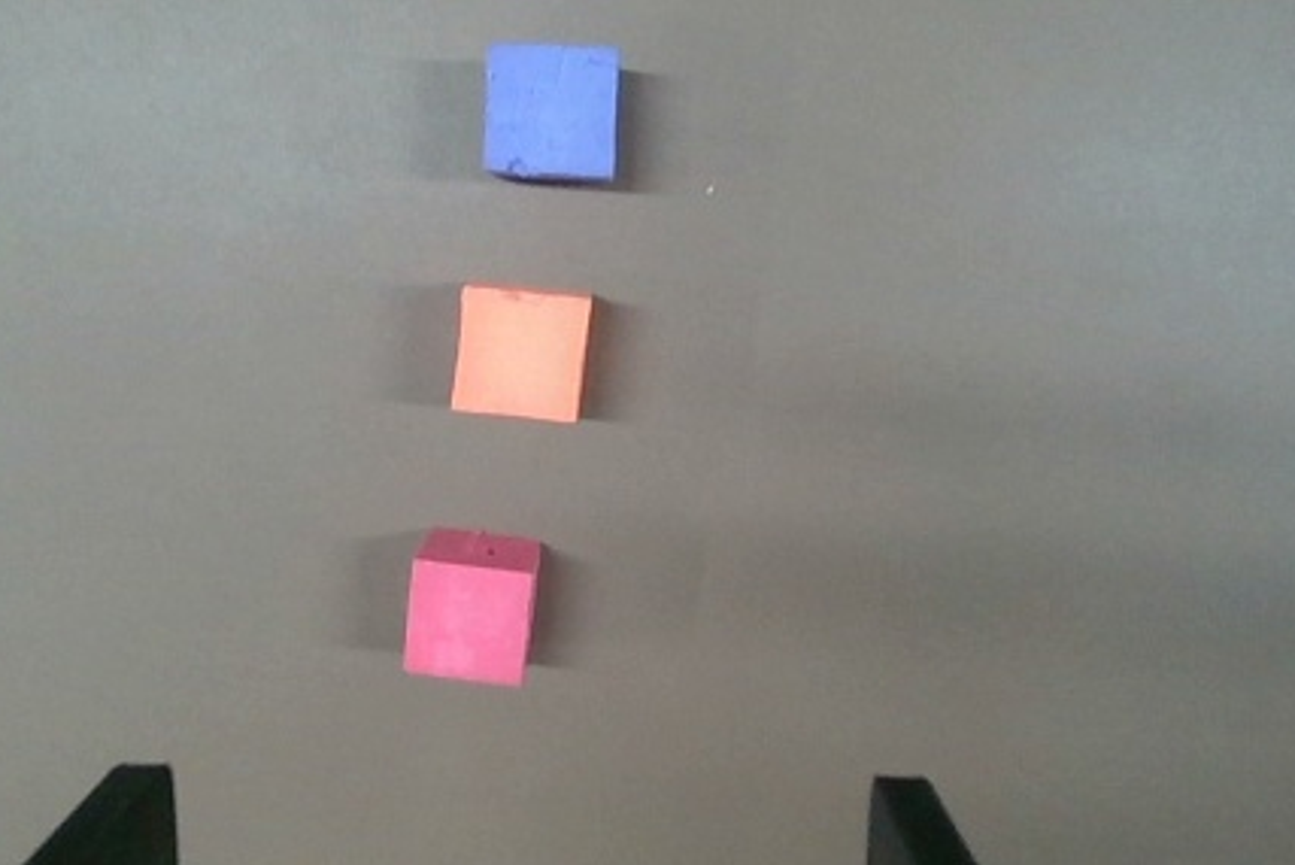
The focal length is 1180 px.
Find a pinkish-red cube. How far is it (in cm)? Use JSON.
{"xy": [471, 605], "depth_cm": 58.0}
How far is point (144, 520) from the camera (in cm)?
63.4
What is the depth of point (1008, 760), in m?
0.649
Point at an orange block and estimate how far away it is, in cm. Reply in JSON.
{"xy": [523, 338], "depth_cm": 56.1}
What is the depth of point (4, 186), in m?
0.609
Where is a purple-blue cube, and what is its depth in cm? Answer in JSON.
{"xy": [550, 95], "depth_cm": 54.1}
